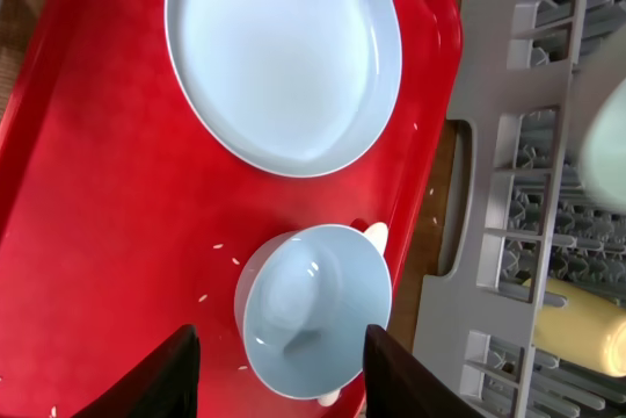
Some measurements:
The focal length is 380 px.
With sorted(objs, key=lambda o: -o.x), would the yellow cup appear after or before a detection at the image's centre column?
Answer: before
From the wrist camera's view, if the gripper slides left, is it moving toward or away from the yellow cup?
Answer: away from
